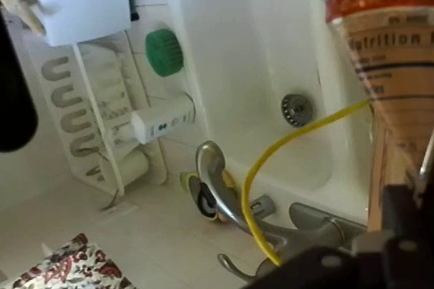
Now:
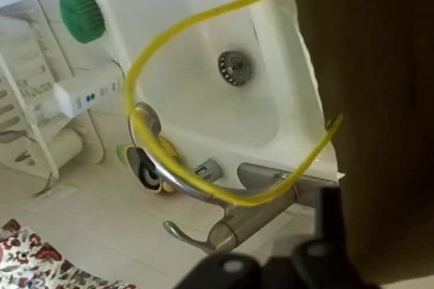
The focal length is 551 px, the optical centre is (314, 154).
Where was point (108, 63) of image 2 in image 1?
[182, 96]
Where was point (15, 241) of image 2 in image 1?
[83, 255]
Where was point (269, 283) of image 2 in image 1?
on the gripper
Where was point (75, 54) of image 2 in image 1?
[152, 84]
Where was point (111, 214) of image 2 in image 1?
[168, 236]
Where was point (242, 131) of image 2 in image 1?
[298, 173]
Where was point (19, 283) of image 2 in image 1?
out of view
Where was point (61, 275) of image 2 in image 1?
out of view
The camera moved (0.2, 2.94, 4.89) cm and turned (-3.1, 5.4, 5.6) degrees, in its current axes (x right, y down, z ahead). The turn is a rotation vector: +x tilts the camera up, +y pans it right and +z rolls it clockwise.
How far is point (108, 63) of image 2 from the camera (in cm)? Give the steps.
In image 1: (182, 96)
Lens distortion: small
Without the rotation = (182, 96) rotated by (3.1, -5.4, -5.6) degrees = (118, 80)
Shift in y = 80 - 63 = 17 px
Pixels from centre = 80 - 154 = -74 px
Depth = (focal length * move down - pixels from centre * move ahead) / shift = (551 * 2.94 - (-74) * 4.89) / 17 = (1619.94 - (-361.86)) / 17 = 1981.8 / 17 = 116.6 cm
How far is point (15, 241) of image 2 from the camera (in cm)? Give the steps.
In image 1: (83, 255)
Lens distortion: small
Without the rotation = (83, 255) rotated by (3.1, -5.4, -5.6) degrees = (32, 254)
Shift in x = 32 - 15 = 17 px
Pixels from centre = 32 - 314 = -282 px
Depth = (focal length * move right - pixels from centre * move ahead) / shift = (551 * 0.2 - (-282) * 4.89) / 17 = (110.2 - (-1378.98)) / 17 = 1489.18 / 17 = 87.6 cm
